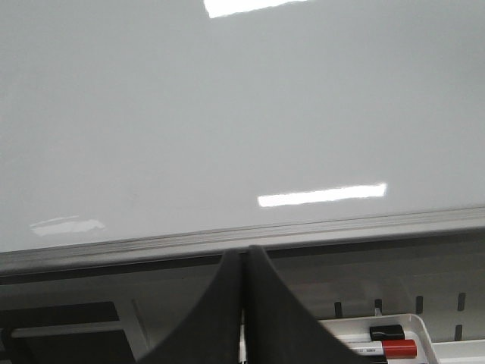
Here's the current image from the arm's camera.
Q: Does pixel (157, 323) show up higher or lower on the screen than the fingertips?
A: lower
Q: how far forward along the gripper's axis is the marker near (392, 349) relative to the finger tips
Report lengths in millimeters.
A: roughly 176 millimeters
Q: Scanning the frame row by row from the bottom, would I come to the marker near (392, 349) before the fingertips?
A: yes
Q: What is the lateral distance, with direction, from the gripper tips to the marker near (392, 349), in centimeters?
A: right 14.3 centimeters
